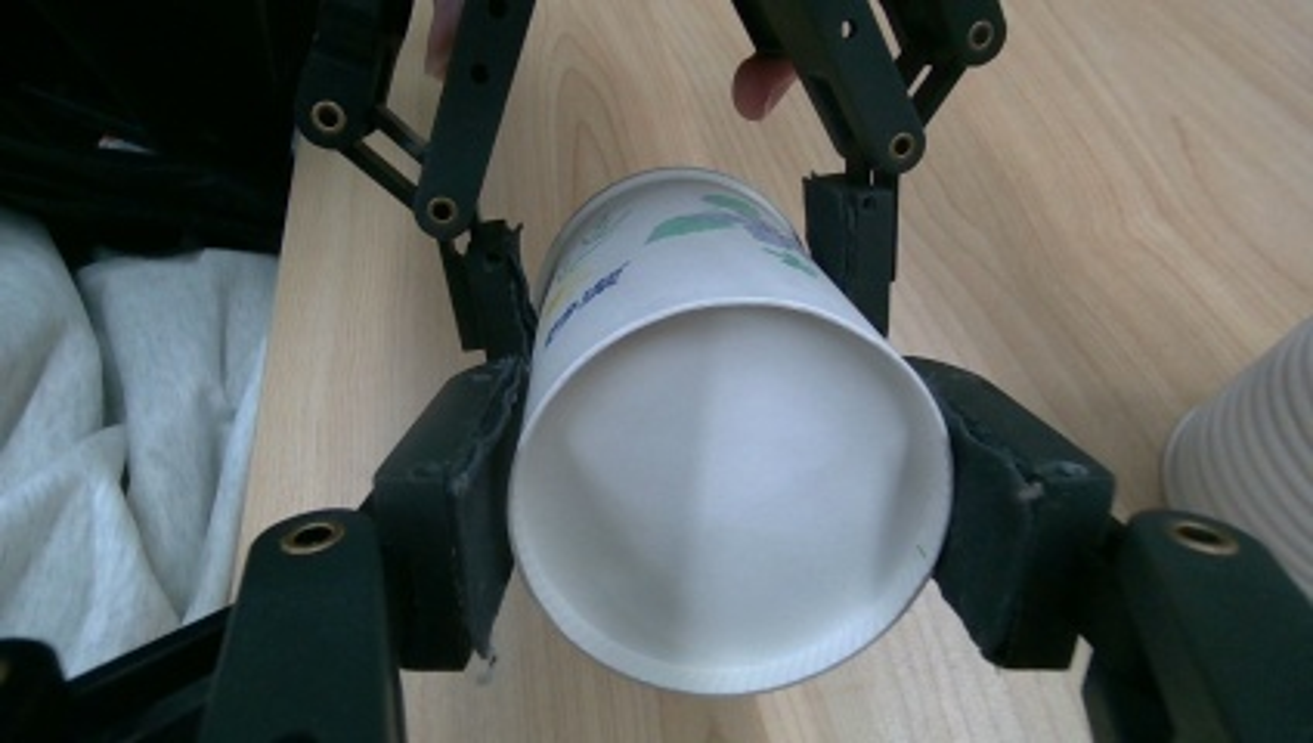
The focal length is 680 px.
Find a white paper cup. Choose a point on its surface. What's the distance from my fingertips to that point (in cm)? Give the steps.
Where the fingertips would meet: at (707, 409), depth ≈ 11.2 cm
White paper cup: at (732, 475), depth ≈ 7.6 cm
Forward = object depth − fingertip depth = 7.6 − 11.2 = -3.6 cm
Right of the fingertips ≈ 0.0 cm
Down from the fingertips ≈ 0.5 cm
Straight-line distance = √(forward² + right² + down²) = √((-3.6)² + 0.0² + 0.5²) = 3.6 cm
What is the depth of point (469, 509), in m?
0.069
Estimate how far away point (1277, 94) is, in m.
0.260
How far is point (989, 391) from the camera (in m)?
0.085
